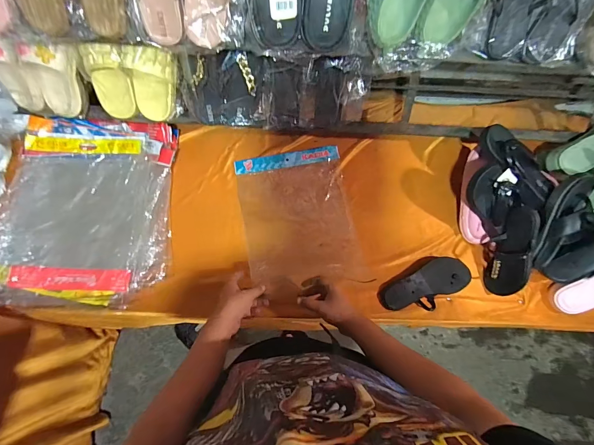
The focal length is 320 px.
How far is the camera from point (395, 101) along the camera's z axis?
958mm

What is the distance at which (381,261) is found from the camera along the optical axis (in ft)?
2.780

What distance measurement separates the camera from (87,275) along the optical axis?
76.0 cm

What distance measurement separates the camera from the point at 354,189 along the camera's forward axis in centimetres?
89.1

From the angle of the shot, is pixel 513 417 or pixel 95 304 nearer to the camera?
pixel 95 304

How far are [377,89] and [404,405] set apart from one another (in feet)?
2.987

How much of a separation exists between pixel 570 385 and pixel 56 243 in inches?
76.83

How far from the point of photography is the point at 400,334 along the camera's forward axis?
141.1cm

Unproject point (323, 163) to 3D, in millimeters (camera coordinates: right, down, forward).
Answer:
(74, -165, 901)

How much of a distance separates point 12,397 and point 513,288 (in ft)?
4.321

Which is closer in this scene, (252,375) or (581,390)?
(252,375)

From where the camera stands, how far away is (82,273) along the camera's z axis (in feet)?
2.507

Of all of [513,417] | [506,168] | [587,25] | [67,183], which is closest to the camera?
[587,25]

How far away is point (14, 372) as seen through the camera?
851mm

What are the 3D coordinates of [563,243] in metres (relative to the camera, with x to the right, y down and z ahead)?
(0.623, 0.050, 0.752)

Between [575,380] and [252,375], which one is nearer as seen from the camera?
[252,375]

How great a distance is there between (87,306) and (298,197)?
1.903 ft

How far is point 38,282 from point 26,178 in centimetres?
27.0

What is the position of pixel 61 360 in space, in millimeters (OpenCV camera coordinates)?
(-746, 439, 1018)

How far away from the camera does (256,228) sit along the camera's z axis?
0.854m

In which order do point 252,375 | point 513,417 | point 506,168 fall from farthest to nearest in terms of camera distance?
1. point 513,417
2. point 506,168
3. point 252,375

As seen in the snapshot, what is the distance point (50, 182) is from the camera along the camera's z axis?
0.811m

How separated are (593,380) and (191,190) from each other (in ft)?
5.901
